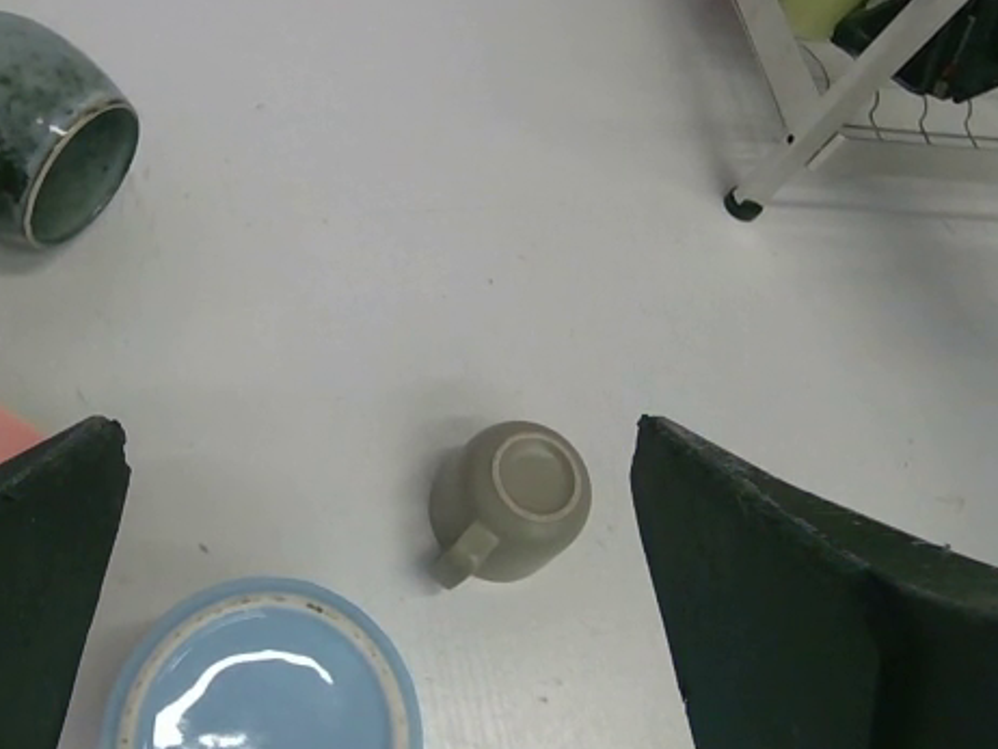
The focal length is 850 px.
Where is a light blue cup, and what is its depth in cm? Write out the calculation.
Pixel: (262, 713)
Opposite edges: (109, 707), (417, 707)
Span in pixels = 417 - 109 = 308 px
Actual span ≈ 9.8 cm
Distance = focal length · actual span / span in pixels = 850 · 9.8 / 308 = 27.0 cm
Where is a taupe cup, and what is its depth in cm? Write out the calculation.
Pixel: (513, 493)
Opposite edges: (430, 507), (587, 500)
Span in pixels = √((587 - 430)² + (507 - 500)²) = 157 px
Actual span ≈ 7.1 cm
Distance = focal length · actual span / span in pixels = 850 · 7.1 / 157 = 38.4 cm
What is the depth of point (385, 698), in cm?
27.5
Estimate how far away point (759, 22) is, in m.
0.544
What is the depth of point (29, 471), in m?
0.111
